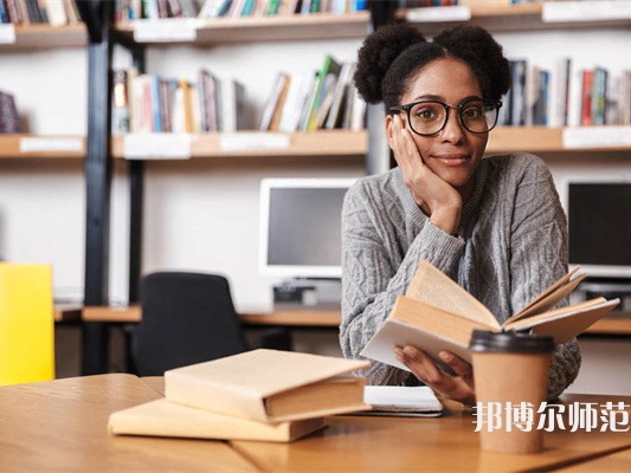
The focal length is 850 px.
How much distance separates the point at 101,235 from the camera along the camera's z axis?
10.4 feet

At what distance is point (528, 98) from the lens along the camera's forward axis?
9.76ft

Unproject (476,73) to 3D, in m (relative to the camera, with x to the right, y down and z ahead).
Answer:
(0.30, -0.30, 1.59)

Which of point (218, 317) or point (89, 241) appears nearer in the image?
point (218, 317)

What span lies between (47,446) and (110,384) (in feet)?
1.32

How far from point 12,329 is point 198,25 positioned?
1.46 meters

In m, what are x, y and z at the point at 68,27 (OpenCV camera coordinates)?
(-0.94, -0.80, 3.24)

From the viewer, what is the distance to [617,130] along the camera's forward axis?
2827 millimetres

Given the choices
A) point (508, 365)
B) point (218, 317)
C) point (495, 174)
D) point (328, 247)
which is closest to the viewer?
point (508, 365)

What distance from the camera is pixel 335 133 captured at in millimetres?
3017

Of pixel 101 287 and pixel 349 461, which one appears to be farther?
pixel 101 287

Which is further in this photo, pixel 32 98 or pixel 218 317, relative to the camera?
pixel 32 98

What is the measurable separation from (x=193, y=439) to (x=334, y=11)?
242 centimetres

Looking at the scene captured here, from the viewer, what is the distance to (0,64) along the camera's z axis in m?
3.64

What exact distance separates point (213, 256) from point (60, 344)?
30.9 inches

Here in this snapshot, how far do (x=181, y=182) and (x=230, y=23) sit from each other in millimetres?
720

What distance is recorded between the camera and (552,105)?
2.97 meters

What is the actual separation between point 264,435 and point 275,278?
8.27ft

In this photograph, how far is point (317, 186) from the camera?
317cm

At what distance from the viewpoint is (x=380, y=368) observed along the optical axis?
4.58ft

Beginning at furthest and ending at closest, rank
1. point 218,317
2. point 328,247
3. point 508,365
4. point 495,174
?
1. point 328,247
2. point 218,317
3. point 495,174
4. point 508,365

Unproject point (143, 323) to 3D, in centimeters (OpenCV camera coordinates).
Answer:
(-55, 28, 274)

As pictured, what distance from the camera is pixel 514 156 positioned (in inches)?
63.6
